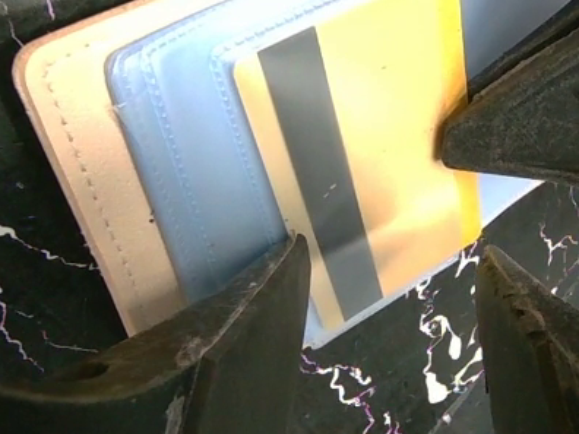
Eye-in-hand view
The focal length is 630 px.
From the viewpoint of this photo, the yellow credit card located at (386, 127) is 15 cm away.
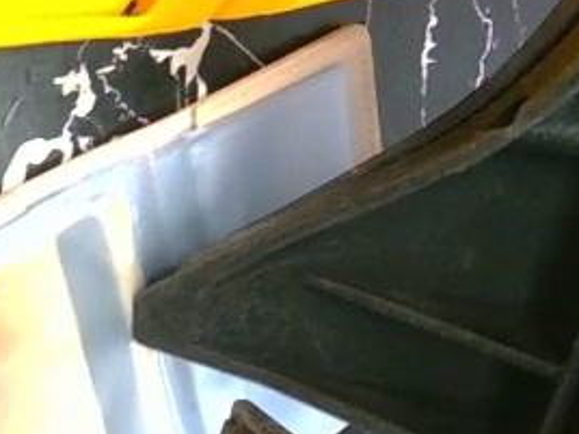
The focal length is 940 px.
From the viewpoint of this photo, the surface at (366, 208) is 17 cm away.
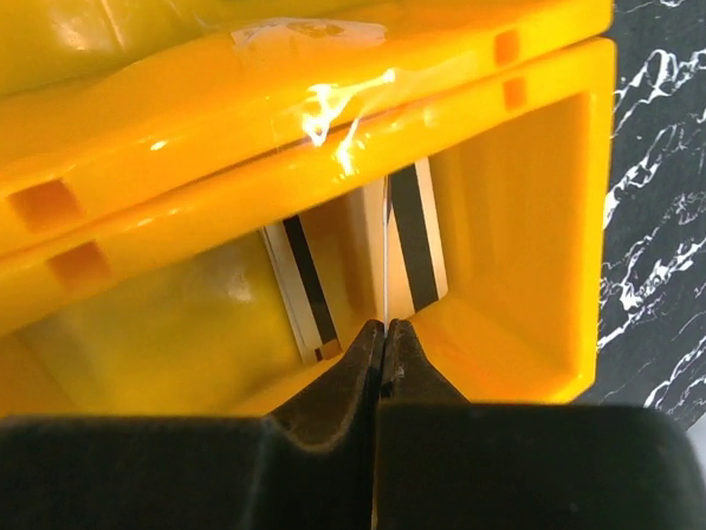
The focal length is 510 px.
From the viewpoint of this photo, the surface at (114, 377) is 17 cm away.
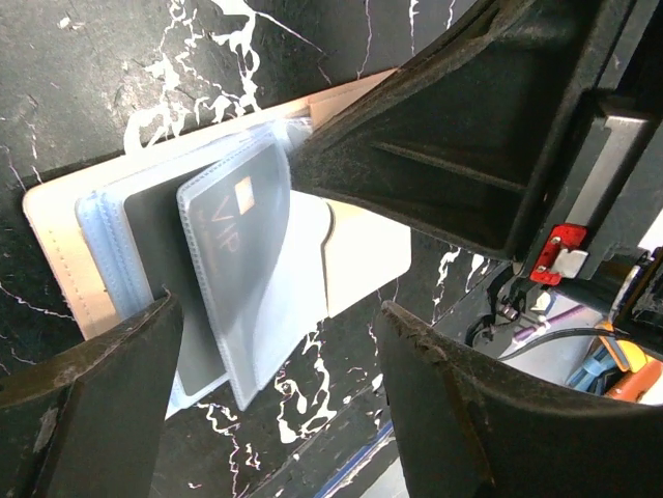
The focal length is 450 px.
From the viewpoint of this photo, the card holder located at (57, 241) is 12 cm away.
